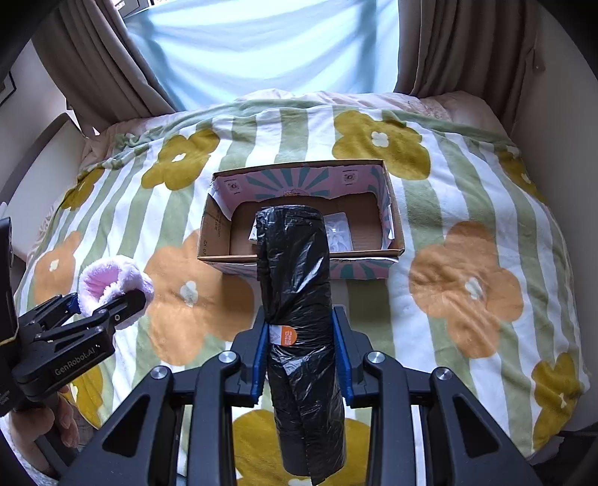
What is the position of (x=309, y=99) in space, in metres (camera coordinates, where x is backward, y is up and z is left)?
(-0.580, 0.476, -0.031)

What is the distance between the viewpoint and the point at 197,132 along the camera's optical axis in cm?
59.9

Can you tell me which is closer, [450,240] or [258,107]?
[450,240]

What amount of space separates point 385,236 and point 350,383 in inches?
13.32

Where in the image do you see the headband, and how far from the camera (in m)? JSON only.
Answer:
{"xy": [116, 280], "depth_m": 0.142}

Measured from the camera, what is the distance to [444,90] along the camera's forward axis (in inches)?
22.61

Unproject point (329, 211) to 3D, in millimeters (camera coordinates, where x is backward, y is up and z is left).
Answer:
(-437, 86, -58)

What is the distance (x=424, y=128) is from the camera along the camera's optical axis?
514 millimetres

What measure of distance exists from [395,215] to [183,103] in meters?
1.11

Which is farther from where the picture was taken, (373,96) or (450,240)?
(373,96)

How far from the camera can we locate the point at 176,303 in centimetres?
40.5

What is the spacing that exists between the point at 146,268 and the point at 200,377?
482 mm

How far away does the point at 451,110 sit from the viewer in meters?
0.54

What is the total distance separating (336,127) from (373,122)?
104mm

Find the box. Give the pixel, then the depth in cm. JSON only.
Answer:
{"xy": [392, 209], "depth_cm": 32.4}

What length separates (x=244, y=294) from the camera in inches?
15.77

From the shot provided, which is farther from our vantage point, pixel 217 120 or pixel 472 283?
pixel 217 120

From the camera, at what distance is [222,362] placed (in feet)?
0.24

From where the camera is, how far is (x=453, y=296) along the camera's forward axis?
34.9 cm
